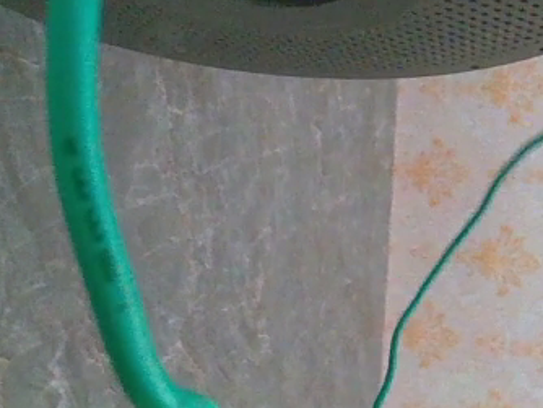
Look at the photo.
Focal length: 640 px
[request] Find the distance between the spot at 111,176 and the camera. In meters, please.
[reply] 0.269
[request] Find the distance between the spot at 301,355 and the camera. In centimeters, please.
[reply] 43.3
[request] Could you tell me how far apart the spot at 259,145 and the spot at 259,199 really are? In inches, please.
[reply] 1.2
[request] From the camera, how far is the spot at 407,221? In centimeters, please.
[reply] 56.6
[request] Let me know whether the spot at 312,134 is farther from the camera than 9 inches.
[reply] yes
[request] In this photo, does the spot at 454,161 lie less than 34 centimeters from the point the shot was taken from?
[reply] no
